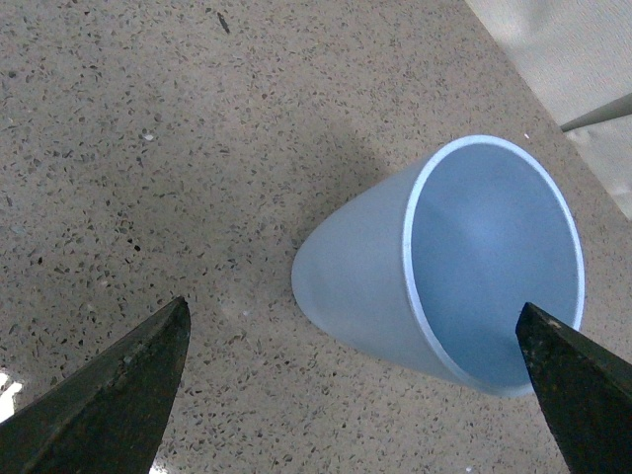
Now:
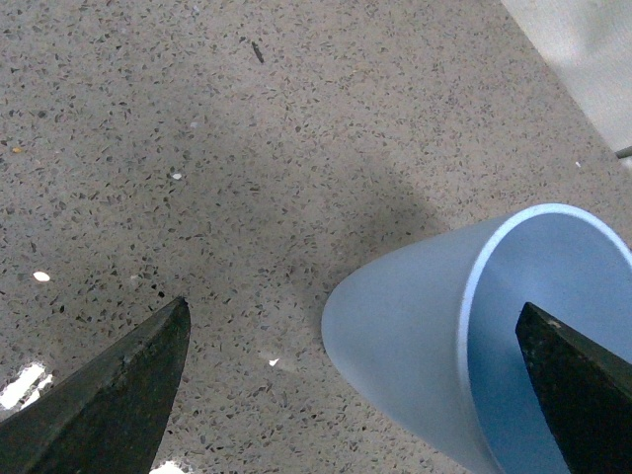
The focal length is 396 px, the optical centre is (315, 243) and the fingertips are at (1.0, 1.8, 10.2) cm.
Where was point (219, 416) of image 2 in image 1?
[197, 362]
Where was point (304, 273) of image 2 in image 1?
[274, 229]
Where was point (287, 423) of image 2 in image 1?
[262, 368]
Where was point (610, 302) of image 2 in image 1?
[542, 231]
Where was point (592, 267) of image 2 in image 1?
[524, 199]
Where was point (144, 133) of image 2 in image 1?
[116, 96]
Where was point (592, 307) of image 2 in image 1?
[528, 238]
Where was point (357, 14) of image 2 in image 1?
out of view
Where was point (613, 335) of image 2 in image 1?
[545, 258]
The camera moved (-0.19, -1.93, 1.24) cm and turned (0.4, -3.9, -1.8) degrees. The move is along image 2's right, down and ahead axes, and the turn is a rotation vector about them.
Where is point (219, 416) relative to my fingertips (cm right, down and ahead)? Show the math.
Same point in image 1: (197, 362)
Lens distortion: small
With the camera's turn undone = (197, 362) rotated by (-0.4, 3.9, 1.8) degrees = (222, 360)
Parallax in y = 360 - 416 = -56 px
Pixels from centre = 360 - 243 = 117 px
Depth = (focal length * move down - pixels from centre * move ahead) / parallax = (396 * (-1.93) - 117 * 1.24) / (-56) = (-764.28 - 145.08) / (-56) = -909.36 / (-56) = 16.2 cm
Right of the camera = (x - centre x) * depth / focal length = (219 - 315) * 16.2 / 396 = -3.9 cm
Down from the camera = (y - centre y) * depth / focal length = (416 - 243) * 16.2 / 396 = 7.1 cm
Offset = (right, down, depth) - fingertips = (-3.9, 7.1, 16.2) - (1.0, 1.8, 10.2) = (-4.9, 5.3, 6.0) cm
Between the fingers? no
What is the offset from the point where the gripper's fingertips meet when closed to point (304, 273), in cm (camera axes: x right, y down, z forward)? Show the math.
Same point in image 1: (274, 229)
Lens distortion: small
With the camera's turn undone = (274, 229) rotated by (-0.4, 3.9, 1.8) degrees = (302, 231)
Parallax in y = 231 - 273 = -42 px
Pixels from centre = 231 - 243 = -12 px
Depth = (focal length * move down - pixels from centre * move ahead) / parallax = (396 * (-1.93) - (-12) * 1.24) / (-42) = (-764.28 - (-14.88)) / (-42) = -749.4 / (-42) = 17.8 cm
Right of the camera = (x - centre x) * depth / focal length = (304 - 315) * 17.8 / 396 = -0.5 cm
Down from the camera = (y - centre y) * depth / focal length = (273 - 243) * 17.8 / 396 = 1.3 cm
Offset = (right, down, depth) - fingertips = (-0.5, 1.3, 17.8) - (1.0, 1.8, 10.2) = (-1.5, -0.5, 7.6) cm
Between the fingers? no
